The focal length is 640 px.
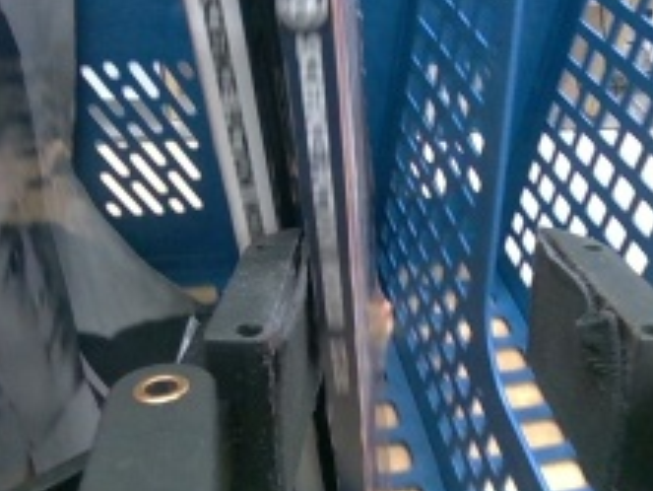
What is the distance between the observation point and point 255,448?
0.08 meters

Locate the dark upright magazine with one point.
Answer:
(329,187)

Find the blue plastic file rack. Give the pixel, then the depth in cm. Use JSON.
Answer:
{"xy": [556, 113], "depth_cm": 32.3}

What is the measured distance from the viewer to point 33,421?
0.672 ft

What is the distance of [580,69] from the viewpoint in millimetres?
301

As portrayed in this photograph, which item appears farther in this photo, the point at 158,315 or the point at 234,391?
the point at 158,315

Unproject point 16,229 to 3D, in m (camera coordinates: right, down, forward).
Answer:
(-0.099, -0.005, 0.211)

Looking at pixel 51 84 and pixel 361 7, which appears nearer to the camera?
pixel 51 84

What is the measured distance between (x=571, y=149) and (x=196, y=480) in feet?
0.97

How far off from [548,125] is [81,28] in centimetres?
22.9

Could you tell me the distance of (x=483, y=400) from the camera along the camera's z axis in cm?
24.5

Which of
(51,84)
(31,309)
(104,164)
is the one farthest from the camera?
(104,164)

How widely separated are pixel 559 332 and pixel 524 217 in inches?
11.26

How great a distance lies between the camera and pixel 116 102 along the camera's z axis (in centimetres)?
30.2

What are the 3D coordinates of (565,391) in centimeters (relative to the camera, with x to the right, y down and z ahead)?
(3.4, 2.1, 9.0)

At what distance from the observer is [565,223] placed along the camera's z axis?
1.069 ft

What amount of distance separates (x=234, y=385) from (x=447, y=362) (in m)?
0.22

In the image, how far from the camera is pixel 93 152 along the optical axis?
31.6 centimetres

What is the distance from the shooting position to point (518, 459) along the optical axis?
0.728 feet
